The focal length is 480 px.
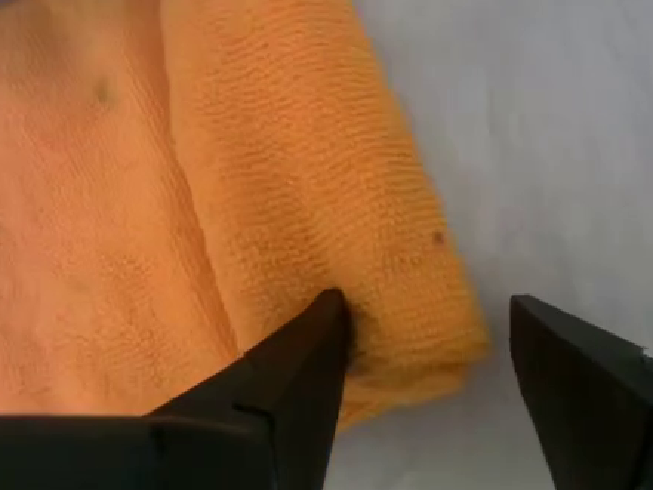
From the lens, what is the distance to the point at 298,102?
0.113 metres

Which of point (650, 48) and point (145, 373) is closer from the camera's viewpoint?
point (650, 48)

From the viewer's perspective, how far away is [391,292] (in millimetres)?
104

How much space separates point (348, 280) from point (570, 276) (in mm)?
51

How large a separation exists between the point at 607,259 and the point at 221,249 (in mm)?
90

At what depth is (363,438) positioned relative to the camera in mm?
114

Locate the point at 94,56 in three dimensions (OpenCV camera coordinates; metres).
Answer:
(-0.065, -0.053, 0.143)

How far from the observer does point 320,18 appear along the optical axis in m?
0.115

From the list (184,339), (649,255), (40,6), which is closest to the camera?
(649,255)

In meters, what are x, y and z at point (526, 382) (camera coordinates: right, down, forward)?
(0.041, 0.029, 0.095)

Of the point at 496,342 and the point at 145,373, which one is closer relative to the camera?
the point at 496,342

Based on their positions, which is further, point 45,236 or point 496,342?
point 45,236

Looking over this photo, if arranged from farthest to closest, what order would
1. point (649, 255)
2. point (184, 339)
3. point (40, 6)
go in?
1. point (40, 6)
2. point (184, 339)
3. point (649, 255)

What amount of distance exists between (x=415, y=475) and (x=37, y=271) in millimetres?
113

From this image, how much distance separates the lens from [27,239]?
0.142m

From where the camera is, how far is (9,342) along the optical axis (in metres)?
0.140

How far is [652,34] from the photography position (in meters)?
0.105

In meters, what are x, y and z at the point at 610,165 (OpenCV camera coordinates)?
(0.067, -0.019, 0.105)

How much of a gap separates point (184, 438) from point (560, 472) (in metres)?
0.072

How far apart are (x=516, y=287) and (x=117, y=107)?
116mm

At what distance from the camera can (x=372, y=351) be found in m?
0.105

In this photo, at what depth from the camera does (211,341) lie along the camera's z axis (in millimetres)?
123

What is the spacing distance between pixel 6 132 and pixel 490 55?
13.6cm
